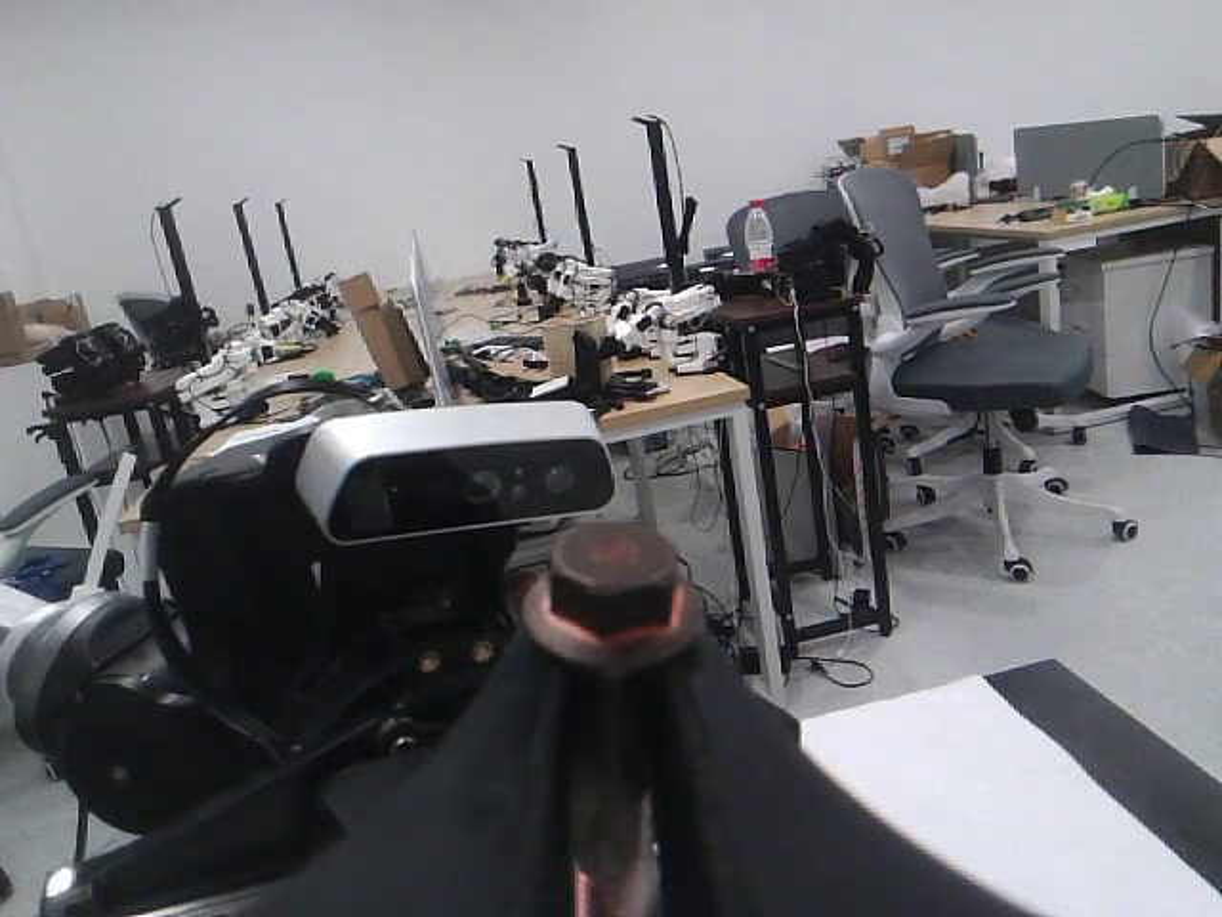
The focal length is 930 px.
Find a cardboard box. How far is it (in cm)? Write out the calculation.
Pixel: (392, 344)
Edge pixels: (356, 275), (412, 384)
Size in the image = √((412 − 356)² + (384 − 275)²) = 123 px
Physical size ≈ 30.6 cm
Depth = focal length × physical size ÷ size in the image = 930 × 30.6 ÷ 123 = 231.4 cm
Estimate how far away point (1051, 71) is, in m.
4.40
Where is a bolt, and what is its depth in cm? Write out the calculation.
Pixel: (613, 568)
Edge pixels: (550, 580), (676, 580)
Size in the image = 676 − 550 = 126 px
Physical size ≈ 1.4 cm
Depth = focal length × physical size ÷ size in the image = 930 × 1.4 ÷ 126 = 10.3 cm
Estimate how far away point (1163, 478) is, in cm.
288.4
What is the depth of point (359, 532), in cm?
22.0
